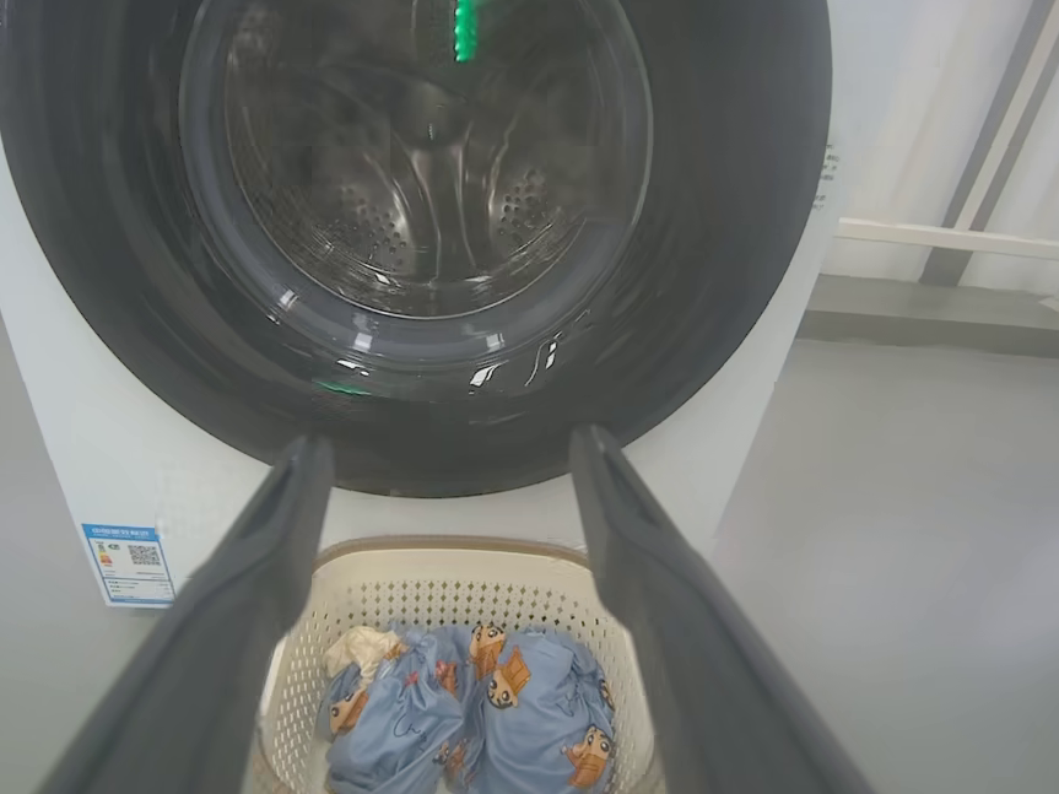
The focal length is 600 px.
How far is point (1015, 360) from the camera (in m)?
1.35
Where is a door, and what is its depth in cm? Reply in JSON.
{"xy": [739, 219], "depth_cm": 37.3}
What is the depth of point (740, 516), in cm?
83.4
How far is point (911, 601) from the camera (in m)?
0.72
